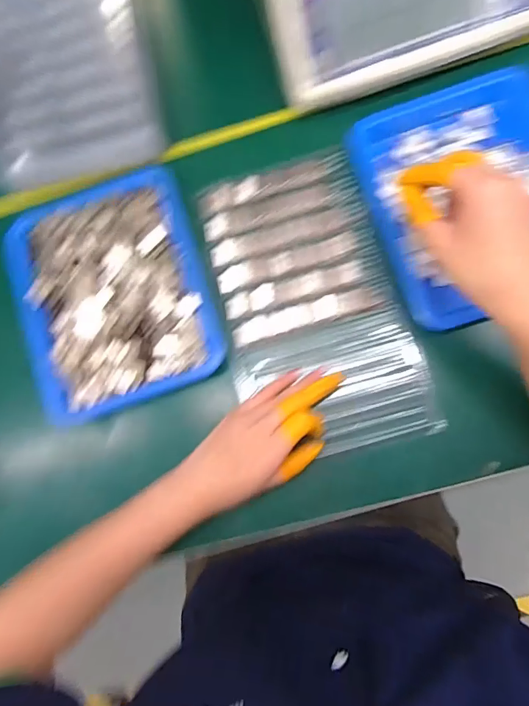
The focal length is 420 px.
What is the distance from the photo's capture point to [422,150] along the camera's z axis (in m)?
0.411

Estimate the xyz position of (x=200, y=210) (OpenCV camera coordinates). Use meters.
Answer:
(-0.064, -0.142, 0.421)

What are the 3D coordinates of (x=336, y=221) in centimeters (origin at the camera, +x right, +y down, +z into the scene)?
(6.9, -12.6, 40.5)

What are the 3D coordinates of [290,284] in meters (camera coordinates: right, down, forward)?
(0.025, -0.066, 0.405)

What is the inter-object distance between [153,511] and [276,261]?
25.0cm

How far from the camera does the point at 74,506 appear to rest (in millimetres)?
578

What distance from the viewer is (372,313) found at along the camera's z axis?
393 mm

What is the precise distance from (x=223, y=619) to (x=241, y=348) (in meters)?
0.242

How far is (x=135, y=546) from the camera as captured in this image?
346mm

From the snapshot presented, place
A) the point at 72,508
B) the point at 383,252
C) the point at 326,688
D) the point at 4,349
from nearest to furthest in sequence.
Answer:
the point at 326,688 → the point at 383,252 → the point at 4,349 → the point at 72,508

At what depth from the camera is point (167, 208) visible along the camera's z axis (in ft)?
1.361

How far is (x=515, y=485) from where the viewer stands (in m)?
1.162

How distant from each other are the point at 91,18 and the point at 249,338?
0.488 m

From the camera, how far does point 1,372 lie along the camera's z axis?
50.1 centimetres

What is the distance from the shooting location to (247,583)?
451mm

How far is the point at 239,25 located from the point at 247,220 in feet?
0.905

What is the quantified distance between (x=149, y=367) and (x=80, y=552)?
16.5 cm

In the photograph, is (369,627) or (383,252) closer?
(369,627)

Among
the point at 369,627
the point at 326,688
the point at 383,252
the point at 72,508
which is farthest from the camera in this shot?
the point at 72,508

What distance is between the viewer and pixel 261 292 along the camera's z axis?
0.408 meters

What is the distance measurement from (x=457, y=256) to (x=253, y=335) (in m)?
0.189

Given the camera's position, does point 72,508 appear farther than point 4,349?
Yes
